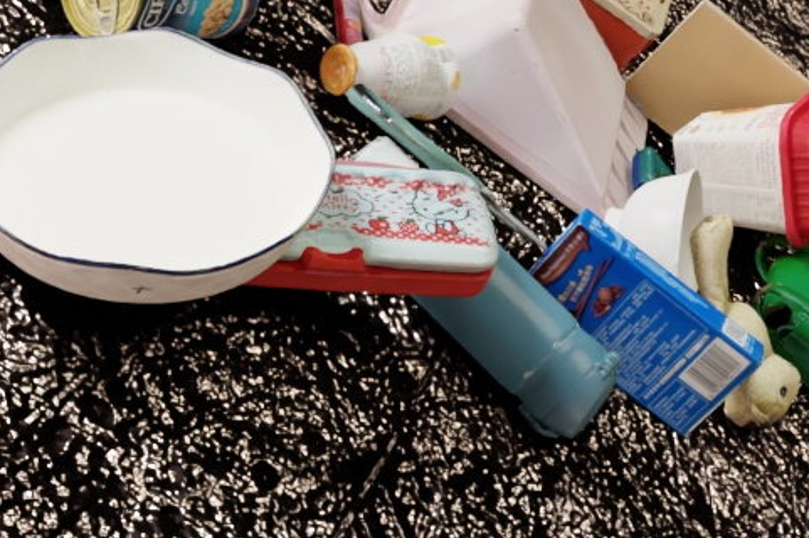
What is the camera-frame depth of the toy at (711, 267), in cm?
112.0
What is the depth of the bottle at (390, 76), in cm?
111.8
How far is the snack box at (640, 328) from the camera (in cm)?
104.9
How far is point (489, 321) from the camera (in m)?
0.941
